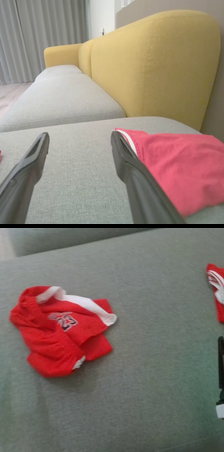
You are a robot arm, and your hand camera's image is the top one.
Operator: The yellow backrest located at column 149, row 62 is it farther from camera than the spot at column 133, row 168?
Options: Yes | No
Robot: Yes
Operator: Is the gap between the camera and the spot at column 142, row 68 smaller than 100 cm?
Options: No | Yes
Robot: Yes
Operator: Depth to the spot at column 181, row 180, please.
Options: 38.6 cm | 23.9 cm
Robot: 23.9 cm
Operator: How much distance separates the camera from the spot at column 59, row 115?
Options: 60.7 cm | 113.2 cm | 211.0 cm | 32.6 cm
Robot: 60.7 cm
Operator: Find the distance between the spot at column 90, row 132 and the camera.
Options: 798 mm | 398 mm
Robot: 398 mm
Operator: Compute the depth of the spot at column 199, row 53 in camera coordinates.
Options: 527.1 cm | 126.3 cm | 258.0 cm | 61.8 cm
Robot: 61.8 cm
